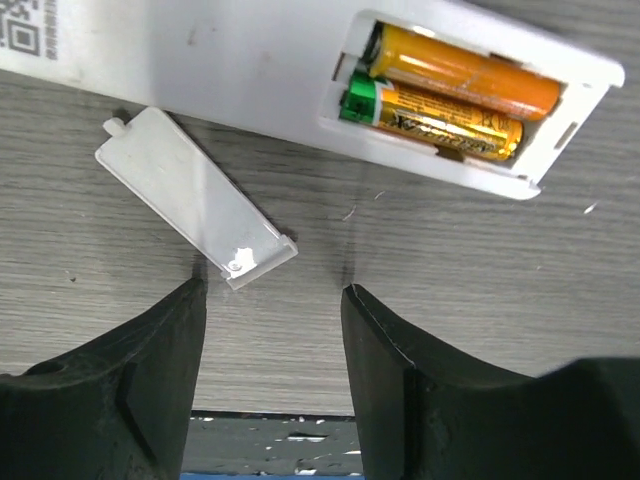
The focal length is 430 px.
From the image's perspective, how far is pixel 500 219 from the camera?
0.14 meters

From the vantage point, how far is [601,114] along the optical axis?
0.12 meters

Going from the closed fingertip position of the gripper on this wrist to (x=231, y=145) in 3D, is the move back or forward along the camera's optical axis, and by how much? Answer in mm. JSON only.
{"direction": "back", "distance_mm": 32}

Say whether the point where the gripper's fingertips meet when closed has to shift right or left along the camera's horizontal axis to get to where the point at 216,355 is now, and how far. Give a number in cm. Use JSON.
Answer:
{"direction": "left", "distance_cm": 2.6}

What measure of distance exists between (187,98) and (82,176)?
0.168ft

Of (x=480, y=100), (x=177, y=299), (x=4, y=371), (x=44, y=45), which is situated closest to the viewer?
(x=44, y=45)

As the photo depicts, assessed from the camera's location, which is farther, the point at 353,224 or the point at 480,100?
the point at 353,224

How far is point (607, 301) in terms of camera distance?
17.7 centimetres

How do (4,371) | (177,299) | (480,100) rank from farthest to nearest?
(4,371) → (177,299) → (480,100)

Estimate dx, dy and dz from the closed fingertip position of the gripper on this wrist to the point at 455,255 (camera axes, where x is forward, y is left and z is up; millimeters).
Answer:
(4, -62, 12)

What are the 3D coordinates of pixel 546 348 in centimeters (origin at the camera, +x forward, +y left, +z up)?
(19.3, -9.6, -4.6)

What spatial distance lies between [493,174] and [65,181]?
11.4cm

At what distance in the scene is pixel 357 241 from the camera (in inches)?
5.62

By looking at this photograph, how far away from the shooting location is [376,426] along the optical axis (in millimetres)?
95

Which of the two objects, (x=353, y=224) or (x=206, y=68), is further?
(x=353, y=224)

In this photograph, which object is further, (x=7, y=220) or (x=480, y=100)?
(x=7, y=220)

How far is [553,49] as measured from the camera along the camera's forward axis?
0.09 meters

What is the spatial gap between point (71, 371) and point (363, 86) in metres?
0.08

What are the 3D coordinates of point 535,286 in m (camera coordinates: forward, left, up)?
(0.167, -0.079, -0.017)

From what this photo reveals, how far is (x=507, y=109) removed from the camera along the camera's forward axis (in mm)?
99

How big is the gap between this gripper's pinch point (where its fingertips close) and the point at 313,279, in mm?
15

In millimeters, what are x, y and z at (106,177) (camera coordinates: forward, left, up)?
(117, 61, 18)

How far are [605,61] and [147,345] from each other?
0.11 metres

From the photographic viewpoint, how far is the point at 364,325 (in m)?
0.11

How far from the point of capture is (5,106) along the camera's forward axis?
10.2 cm

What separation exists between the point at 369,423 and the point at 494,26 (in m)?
0.09
